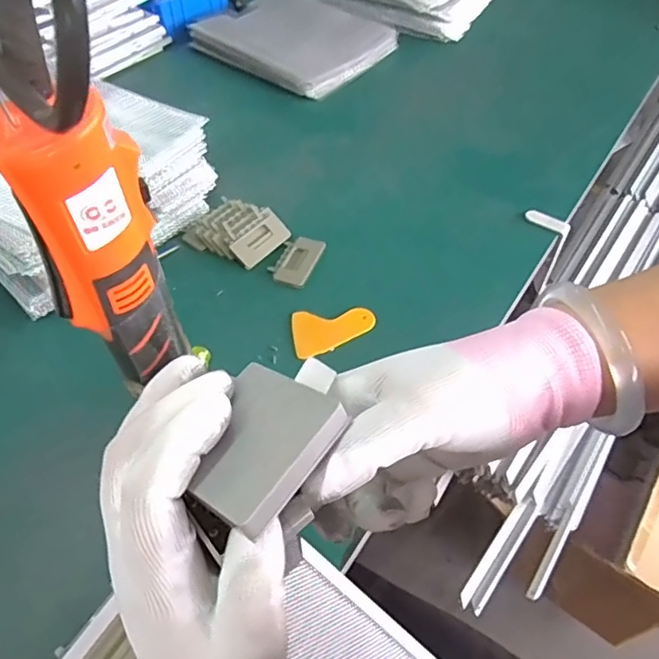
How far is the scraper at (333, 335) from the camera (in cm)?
70.0
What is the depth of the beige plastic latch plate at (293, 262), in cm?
76.1
